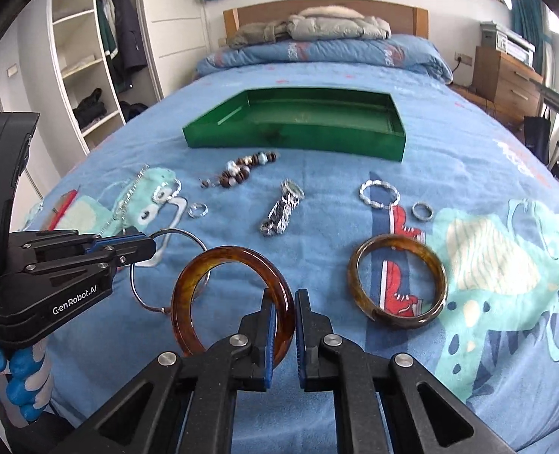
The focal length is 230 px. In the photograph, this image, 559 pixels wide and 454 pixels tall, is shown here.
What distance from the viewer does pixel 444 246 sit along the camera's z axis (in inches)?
6.06

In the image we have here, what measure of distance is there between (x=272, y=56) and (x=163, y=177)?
4.043 ft

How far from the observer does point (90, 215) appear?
0.264 m

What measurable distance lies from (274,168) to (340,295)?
6.24 inches

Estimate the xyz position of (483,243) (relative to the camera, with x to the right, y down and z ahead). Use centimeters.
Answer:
(18.1, 1.3, 14.6)

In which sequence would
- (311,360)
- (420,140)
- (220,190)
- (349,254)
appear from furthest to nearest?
(420,140), (220,190), (349,254), (311,360)

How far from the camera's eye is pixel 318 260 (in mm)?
164

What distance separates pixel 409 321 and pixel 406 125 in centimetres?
33.2

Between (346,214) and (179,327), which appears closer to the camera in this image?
(179,327)

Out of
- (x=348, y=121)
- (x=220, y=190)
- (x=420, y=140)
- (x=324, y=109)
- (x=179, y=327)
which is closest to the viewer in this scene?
(x=179, y=327)

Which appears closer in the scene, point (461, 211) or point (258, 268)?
point (258, 268)

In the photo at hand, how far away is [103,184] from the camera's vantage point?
317 millimetres

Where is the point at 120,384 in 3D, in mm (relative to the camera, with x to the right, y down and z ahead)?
(-123, 118, 114)

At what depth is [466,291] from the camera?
12.3cm

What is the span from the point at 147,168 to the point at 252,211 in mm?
218

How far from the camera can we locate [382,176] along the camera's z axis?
218 mm

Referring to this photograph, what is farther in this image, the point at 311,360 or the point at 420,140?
the point at 420,140

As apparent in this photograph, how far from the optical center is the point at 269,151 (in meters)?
0.277

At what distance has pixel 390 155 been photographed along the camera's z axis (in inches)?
9.13

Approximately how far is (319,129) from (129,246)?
22.1 cm

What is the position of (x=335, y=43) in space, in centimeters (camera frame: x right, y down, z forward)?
(30.0, -102.9, 96.8)

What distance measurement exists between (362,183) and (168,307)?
203 mm

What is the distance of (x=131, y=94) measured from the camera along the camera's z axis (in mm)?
1221
